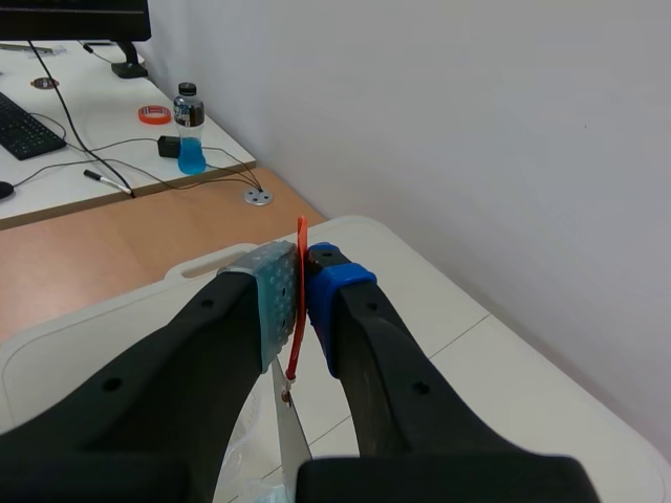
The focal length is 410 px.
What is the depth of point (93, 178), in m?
0.964
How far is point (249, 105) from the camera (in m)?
1.123
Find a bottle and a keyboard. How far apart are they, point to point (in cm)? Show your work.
Bottle: pixel (190, 109), depth ≈ 94.0 cm
Keyboard: pixel (26, 138), depth ≈ 101.4 cm
Offset across the image ≈ 44.3 cm
Depth offset = 101.4 - 94.0 = 7.4 cm
Distance = √(offset across the image² + depth offset²) = √(44.3² + 7.4²) = 44.9 cm
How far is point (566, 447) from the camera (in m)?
0.448
